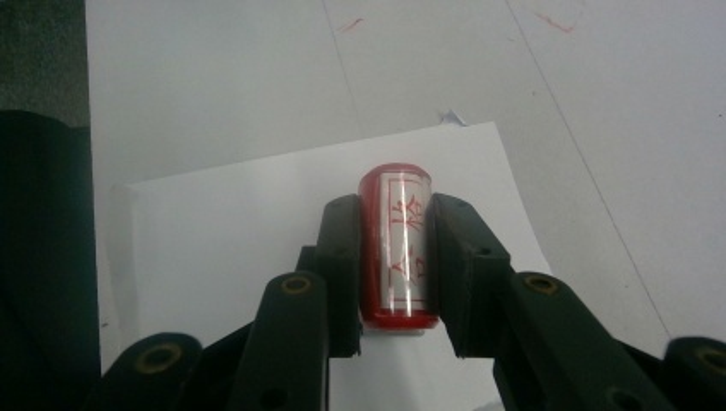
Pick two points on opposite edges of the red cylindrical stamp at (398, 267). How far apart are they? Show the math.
Physical size ≈ 4.1 cm
Opposite edges: (397, 163), (399, 329)
Apparent size = √((399 - 397)² + (329 - 163)²) = 166 px
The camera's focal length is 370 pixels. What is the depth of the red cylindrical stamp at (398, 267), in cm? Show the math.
Distance = focal length · physical size / apparent size = 370 · 4.1 / 166 = 9.1 cm
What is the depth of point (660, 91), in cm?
17.6
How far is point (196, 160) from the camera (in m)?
0.148
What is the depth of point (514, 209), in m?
0.148
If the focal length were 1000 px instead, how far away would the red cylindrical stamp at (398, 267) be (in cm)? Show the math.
Distance = focal length · physical size / apparent size = 1000 · 4.1 / 166 = 24.7 cm
